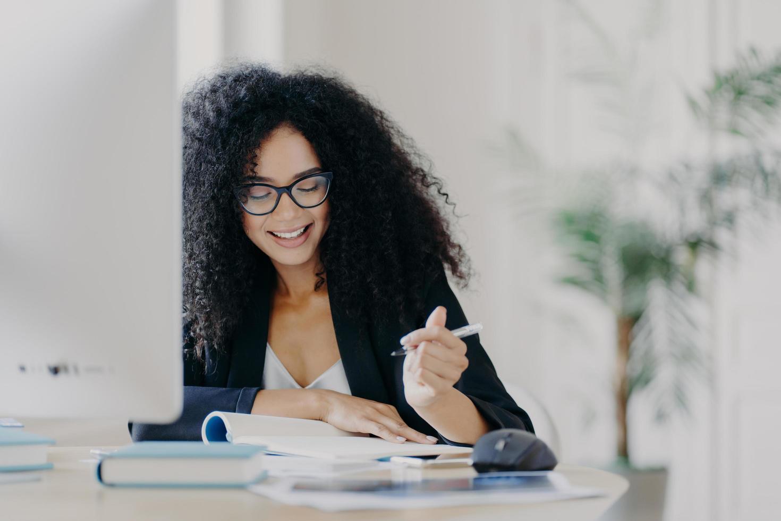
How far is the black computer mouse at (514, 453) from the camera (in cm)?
180.4
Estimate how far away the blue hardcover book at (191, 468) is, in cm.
174.1
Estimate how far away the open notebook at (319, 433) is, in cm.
198.7
